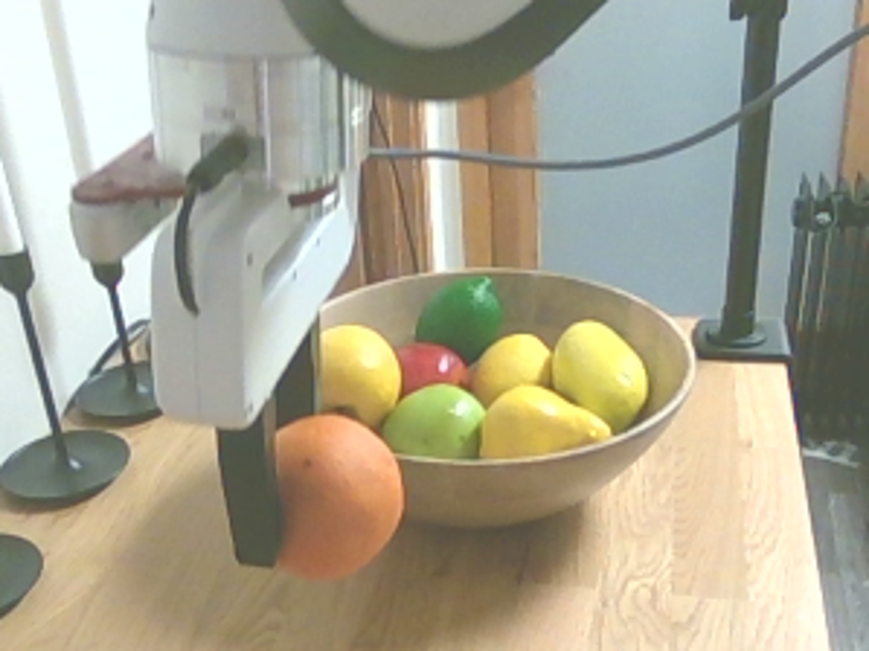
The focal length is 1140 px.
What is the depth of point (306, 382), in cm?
54.8
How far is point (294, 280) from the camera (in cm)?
47.0
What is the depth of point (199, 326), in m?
0.40
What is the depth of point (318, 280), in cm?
51.0
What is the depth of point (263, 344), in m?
0.43
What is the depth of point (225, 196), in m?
0.41
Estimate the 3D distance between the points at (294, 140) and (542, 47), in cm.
13.1
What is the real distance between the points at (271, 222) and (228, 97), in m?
0.05
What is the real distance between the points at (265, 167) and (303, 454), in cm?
17.7
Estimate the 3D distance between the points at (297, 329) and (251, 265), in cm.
7.8
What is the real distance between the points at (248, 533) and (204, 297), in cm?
14.8
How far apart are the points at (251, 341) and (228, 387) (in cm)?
2.0
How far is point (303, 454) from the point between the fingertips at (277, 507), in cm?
3.2
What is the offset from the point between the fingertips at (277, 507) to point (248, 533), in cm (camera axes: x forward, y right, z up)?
-3.6, -0.9, -0.9
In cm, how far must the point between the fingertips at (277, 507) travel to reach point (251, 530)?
3.9
